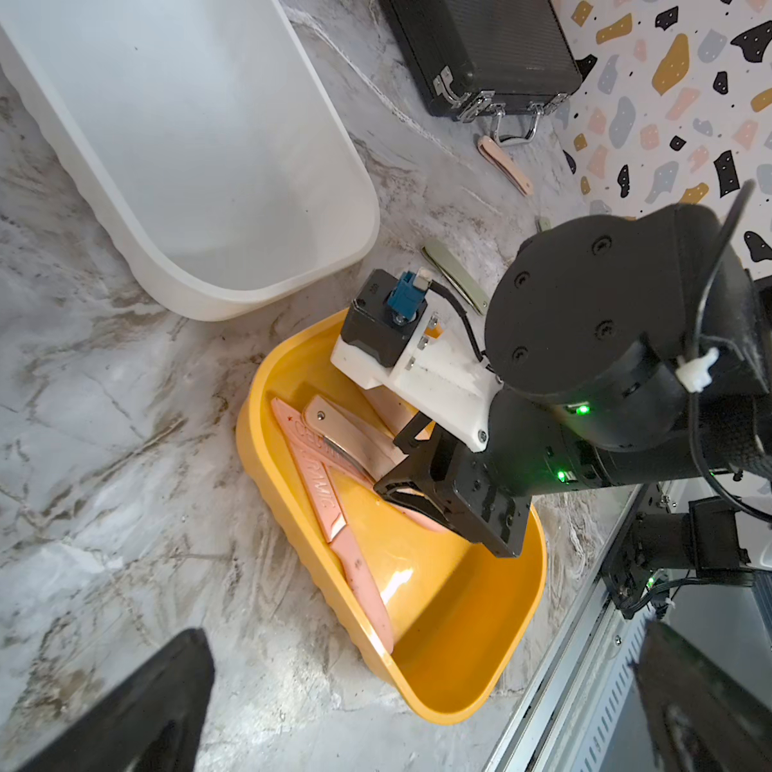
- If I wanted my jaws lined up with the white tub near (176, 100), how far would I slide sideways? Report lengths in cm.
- left: 16.5 cm
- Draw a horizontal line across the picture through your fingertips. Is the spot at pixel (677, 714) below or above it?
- below
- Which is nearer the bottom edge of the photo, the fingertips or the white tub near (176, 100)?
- the fingertips
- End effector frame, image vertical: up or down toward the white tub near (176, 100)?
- up
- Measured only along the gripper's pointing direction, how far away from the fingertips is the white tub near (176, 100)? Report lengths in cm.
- 28.1 cm
